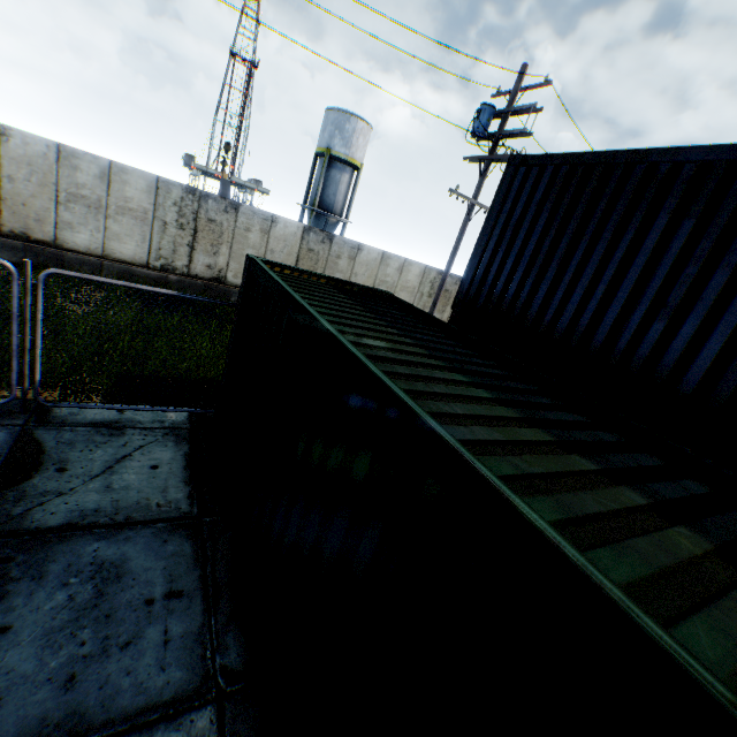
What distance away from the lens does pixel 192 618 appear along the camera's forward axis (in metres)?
3.49

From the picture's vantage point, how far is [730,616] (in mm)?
1323

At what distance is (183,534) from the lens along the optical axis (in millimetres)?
4285

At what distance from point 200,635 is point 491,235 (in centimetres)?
734

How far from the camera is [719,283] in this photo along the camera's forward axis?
4.17 m

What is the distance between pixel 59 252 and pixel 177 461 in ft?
33.4

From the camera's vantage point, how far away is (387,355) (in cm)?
314

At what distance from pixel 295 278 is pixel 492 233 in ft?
13.1

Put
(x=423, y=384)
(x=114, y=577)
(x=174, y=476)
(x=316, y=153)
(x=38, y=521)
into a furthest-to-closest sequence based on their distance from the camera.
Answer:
(x=316, y=153)
(x=174, y=476)
(x=38, y=521)
(x=114, y=577)
(x=423, y=384)

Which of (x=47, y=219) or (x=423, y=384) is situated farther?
(x=47, y=219)

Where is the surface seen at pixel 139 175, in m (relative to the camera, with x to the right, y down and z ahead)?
(-7.05, -5.95, 11.37)

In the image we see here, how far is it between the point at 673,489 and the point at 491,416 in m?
1.17

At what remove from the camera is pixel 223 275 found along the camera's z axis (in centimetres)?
1363

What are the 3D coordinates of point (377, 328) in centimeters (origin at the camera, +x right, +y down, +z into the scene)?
(9, -43, 401)

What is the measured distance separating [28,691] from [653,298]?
7.22m

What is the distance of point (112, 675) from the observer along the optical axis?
293 cm

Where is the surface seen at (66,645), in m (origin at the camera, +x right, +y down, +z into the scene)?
(-2.47, 2.26, 3.01)

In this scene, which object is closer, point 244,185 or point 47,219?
point 47,219

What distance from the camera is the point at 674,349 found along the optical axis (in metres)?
4.46

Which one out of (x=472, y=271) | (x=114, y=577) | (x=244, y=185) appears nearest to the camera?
(x=114, y=577)

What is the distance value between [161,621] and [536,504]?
362 cm

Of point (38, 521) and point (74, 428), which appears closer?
point (38, 521)

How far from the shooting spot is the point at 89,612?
328 centimetres
